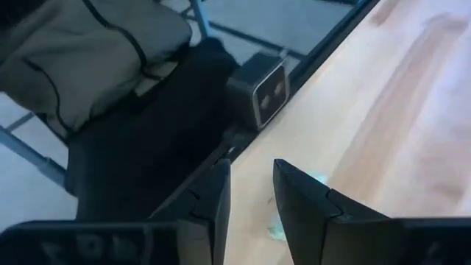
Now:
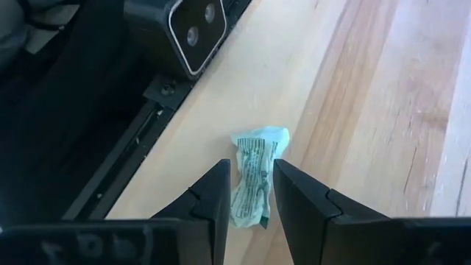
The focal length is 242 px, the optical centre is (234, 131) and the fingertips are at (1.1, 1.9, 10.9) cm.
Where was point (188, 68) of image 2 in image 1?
[258, 123]
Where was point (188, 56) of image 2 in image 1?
[261, 115]
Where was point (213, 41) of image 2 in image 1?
[276, 107]
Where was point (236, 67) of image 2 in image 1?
[291, 127]
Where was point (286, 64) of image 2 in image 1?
[331, 128]
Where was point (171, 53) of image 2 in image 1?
[250, 112]
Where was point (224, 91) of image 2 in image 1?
[279, 143]
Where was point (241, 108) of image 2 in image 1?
[291, 156]
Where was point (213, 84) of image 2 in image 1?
[272, 136]
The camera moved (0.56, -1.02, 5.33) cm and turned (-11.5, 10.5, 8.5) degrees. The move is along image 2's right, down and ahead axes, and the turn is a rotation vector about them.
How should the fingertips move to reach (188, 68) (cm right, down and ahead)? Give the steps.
In image 1: (258, 123)
Lens distortion: small, but the shift is too small to rely on once the turn is undone
Depth by eye ~ 13.1 cm
Right of the camera = (x - centre x) * depth / focal length = (188 - 234) * 13.1 / 242 = -2.5 cm
Down from the camera = (y - centre y) * depth / focal length = (68 - 131) * 13.1 / 242 = -3.4 cm
Offset = (right, down, depth) - fingertips = (-2.5, -3.4, 13.1) - (1.1, 1.9, 10.9) = (-3.6, -5.3, 2.2) cm
Is that point where the fingertips would close? no
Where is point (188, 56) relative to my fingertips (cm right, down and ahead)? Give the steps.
In image 1: (261, 115)
Lens distortion: small
Corrected for the turn = (261, 115) rotated by (11.5, -10.5, -8.5) degrees = (210, 64)
Parallax in x = 210 - 188 = 22 px
Pixels from centre = 210 - 234 = -24 px
Depth = (focal length * move right - pixels from centre * move ahead) / parallax = (242 * 0.56 - (-24) * 5.33) / 22 = (135.52 - (-127.92)) / 22 = 263.44 / 22 = 12.0 cm
Right of the camera = (x - centre x) * depth / focal length = (188 - 234) * 12.0 / 242 = -2.3 cm
Down from the camera = (y - centre y) * depth / focal length = (56 - 131) * 12.0 / 242 = -3.7 cm
Offset = (right, down, depth) - fingertips = (-2.3, -3.7, 12.0) - (1.1, 1.9, 10.9) = (-3.4, -5.6, 1.1) cm
Is that point where the fingertips would close? no
